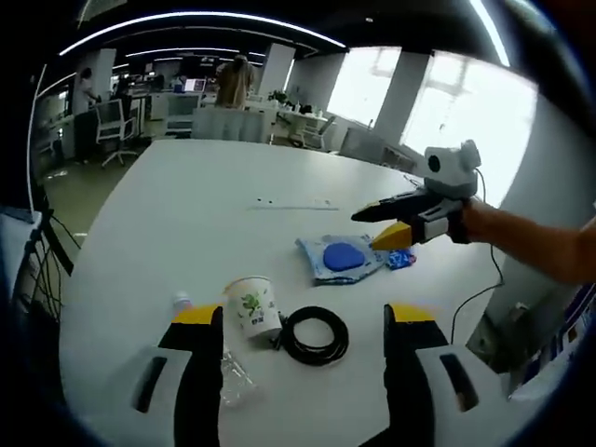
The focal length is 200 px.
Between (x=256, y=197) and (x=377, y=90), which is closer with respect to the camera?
(x=256, y=197)

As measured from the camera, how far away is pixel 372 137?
2013 millimetres

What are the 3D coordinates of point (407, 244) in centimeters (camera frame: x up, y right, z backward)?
(-2.4, 11.1, -18.7)

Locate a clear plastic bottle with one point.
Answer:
[223, 368]

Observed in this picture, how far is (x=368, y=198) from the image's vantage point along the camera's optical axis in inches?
31.09

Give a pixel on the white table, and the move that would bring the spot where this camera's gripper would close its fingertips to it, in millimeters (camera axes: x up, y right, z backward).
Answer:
(168,234), offset (24, -288, -225)

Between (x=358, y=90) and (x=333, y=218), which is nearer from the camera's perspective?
(x=333, y=218)

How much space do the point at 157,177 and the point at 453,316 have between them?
3.217ft

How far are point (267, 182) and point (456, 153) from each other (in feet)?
1.87

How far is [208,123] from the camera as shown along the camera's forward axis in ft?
2.96

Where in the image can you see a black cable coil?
[314, 335]

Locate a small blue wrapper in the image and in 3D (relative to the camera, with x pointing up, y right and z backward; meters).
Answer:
[400, 261], at (-0.109, 0.270, -0.489)

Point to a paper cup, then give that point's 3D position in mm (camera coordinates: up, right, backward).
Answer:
[252, 307], at (-114, -67, -237)

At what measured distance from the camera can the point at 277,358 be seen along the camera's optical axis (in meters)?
0.23

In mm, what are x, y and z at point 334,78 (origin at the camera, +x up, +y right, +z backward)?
(3523, 774, -3856)

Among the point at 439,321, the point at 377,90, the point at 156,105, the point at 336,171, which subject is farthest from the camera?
the point at 156,105

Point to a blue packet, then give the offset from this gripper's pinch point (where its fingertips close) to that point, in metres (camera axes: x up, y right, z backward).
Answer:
[342, 257], offset (-0.031, 0.091, -0.311)

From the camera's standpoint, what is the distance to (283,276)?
0.37m

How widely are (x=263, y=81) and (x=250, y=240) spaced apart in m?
5.94

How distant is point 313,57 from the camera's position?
14.836ft

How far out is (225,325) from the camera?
25.3 cm

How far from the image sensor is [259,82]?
4.64 m

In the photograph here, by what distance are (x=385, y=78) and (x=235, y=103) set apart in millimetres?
2641
